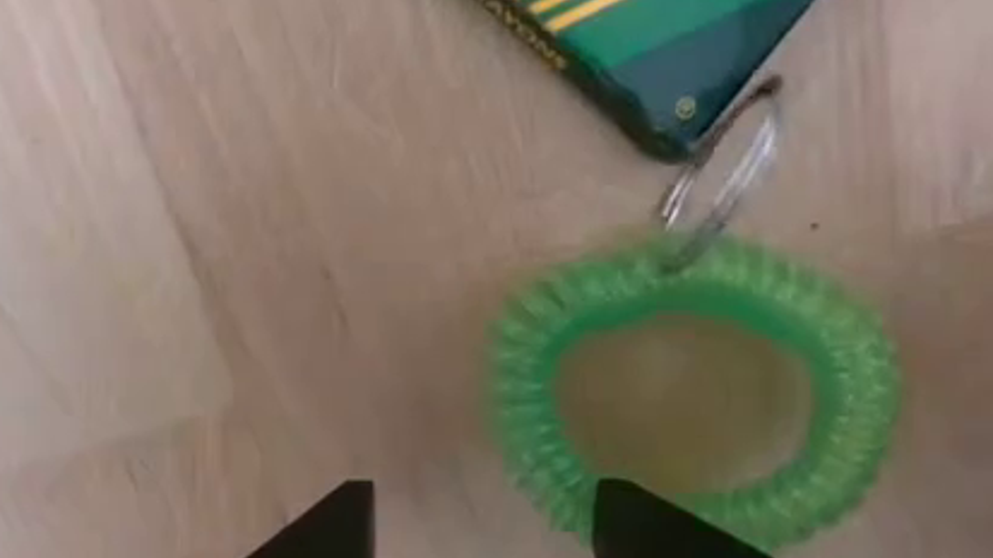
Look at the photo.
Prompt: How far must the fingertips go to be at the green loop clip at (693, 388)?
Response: Approximately 33 mm.

